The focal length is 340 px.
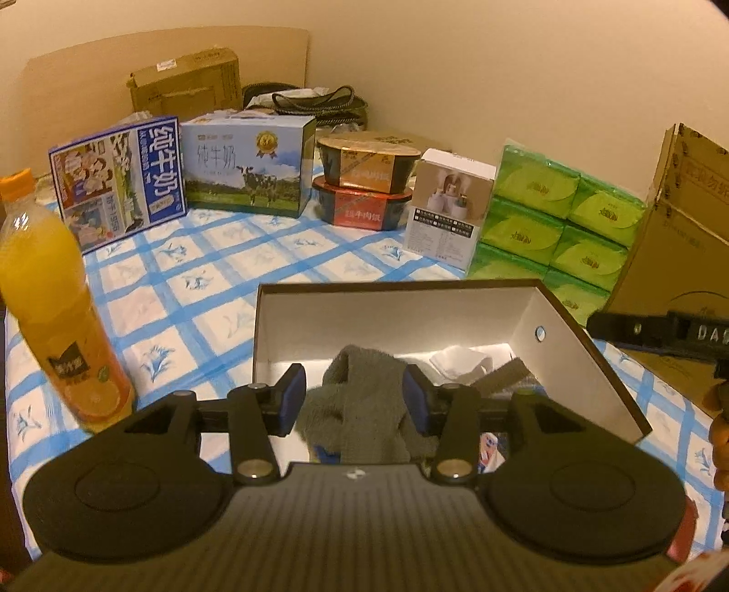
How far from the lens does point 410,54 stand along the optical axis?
1088mm

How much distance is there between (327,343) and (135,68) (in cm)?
133.8

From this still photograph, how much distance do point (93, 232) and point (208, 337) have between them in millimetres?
380

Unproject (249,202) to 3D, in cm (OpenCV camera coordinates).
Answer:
(-22.6, -18.3, 69.1)

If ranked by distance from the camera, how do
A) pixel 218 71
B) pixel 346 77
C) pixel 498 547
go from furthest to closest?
pixel 346 77 → pixel 218 71 → pixel 498 547

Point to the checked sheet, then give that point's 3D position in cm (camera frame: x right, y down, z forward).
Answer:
[182, 283], at (-27.3, -0.8, 49.3)

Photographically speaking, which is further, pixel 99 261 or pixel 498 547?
pixel 99 261

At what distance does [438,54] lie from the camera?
1.009 meters

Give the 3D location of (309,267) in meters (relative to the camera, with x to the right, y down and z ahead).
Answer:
(-0.077, -0.034, 0.567)

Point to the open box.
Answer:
[588, 346]

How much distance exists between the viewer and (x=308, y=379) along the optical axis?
38.1 centimetres

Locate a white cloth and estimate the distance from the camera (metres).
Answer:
[460,362], 0.417 metres

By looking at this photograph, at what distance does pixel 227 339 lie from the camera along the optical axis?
0.413 m

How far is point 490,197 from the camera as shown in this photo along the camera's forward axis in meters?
0.499

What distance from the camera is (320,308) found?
1.153 ft

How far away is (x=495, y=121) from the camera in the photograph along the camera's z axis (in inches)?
38.91

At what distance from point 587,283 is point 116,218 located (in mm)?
882

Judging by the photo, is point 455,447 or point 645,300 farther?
point 645,300

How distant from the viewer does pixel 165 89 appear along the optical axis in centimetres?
91.5

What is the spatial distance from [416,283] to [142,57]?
1378 millimetres

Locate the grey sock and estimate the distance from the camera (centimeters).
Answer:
(359, 401), 23.9 centimeters
